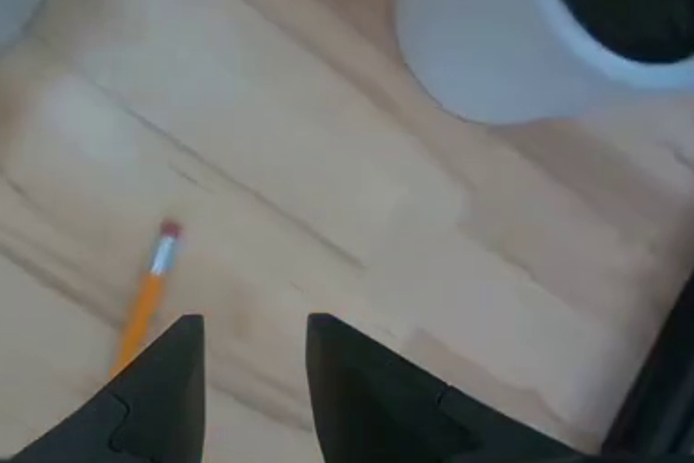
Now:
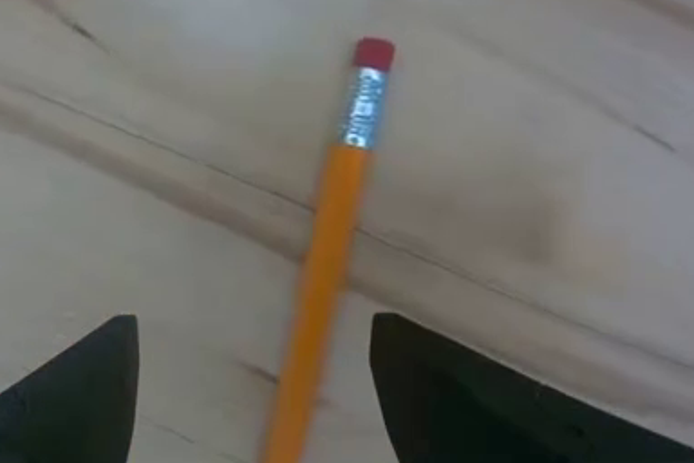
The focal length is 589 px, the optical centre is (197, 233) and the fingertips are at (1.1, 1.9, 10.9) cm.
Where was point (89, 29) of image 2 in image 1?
[23, 188]
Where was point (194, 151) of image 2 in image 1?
[68, 261]
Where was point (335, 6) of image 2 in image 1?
[153, 200]
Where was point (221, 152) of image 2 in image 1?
[84, 265]
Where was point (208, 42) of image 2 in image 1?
[86, 205]
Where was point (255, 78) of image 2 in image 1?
[108, 229]
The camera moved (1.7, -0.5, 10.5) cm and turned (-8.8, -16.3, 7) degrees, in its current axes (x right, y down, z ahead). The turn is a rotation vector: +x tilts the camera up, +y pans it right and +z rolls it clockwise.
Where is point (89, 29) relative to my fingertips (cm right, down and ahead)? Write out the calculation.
In image 1: (23, 188)
Lens distortion: small
Corrected for the turn = (23, 188) rotated by (8.8, 16.3, -7) degrees = (184, 110)
Parallax in x = 184 − 89 = 95 px
Pixels from centre = 184 − 197 = -13 px
Depth = (focal length × move right − pixels from centre × move ahead) ÷ parallax = (589 × 1.7 − (-13) × 10.5) ÷ 95 = (1001.3 − (-136.5)) ÷ 95 = 1137.8 ÷ 95 = 12.0 cm
Right of the camera = (x − centre x) × depth ÷ focal length = (89 − 197) × 12.0 ÷ 589 = -2.2 cm
Down from the camera = (y − centre y) × depth ÷ focal length = (29 − 233) × 12.0 ÷ 589 = -4.2 cm
Offset = (right, down, depth) − fingertips = (-2.2, -4.2, 12.0) − (1.1, 1.9, 10.9) = (-3.3, -6.1, 1.1) cm
Between the fingers? no
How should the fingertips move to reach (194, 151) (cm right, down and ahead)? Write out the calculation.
In image 1: (68, 261)
Lens distortion: too large to triangulate
Depth by eye ≈ 12.0 cm
Right of the camera = (x − centre x) × depth ÷ focal length = (194 − 197) × 12.0 ÷ 589 = -0.1 cm
Down from the camera = (y − centre y) × depth ÷ focal length = (151 − 233) × 12.0 ÷ 589 = -1.7 cm
Offset = (right, down, depth) − fingertips = (-0.1, -1.7, 12.0) − (1.1, 1.9, 10.9) = (-1.2, -3.6, 1.1) cm
Between the fingers? no
